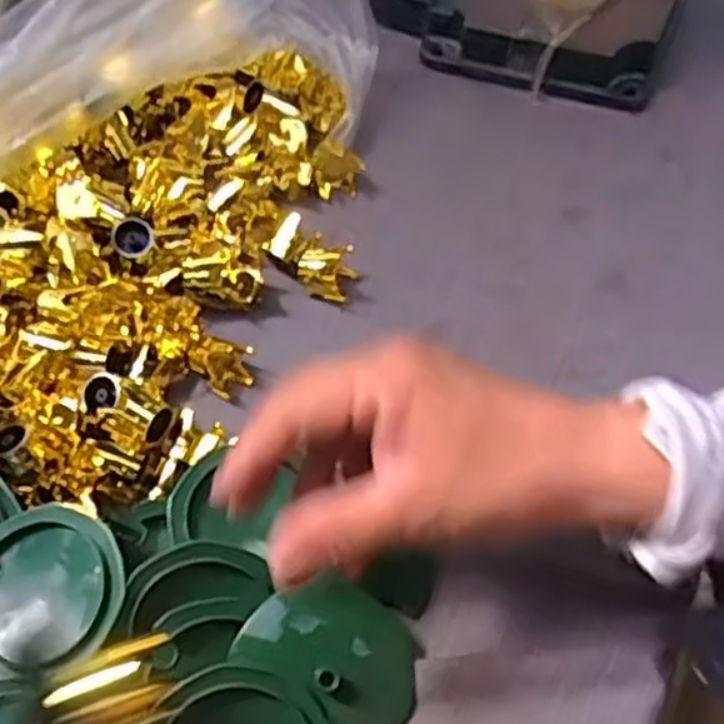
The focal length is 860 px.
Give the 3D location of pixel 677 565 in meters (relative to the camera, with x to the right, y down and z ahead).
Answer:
(0.113, 0.074, 0.302)

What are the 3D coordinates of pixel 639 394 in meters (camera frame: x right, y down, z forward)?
(0.104, 0.014, 0.326)

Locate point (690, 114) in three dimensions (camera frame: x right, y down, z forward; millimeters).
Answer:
(201, -146, 566)

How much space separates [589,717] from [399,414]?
160 mm

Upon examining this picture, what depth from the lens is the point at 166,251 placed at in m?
0.501

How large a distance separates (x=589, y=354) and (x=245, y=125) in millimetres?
256

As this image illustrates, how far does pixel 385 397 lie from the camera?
0.295m

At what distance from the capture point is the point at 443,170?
1.840 ft

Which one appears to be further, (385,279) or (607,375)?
(385,279)

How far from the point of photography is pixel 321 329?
0.483 m

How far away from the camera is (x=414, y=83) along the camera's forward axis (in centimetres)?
61.7

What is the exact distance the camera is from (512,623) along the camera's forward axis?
361mm

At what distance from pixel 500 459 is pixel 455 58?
39.2 cm

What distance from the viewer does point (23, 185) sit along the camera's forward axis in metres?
0.507

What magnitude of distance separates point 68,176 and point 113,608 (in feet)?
0.905

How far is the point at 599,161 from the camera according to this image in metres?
0.551

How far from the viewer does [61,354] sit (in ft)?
1.414

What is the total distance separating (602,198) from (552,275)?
0.203 feet

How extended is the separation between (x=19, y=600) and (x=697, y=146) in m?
0.462
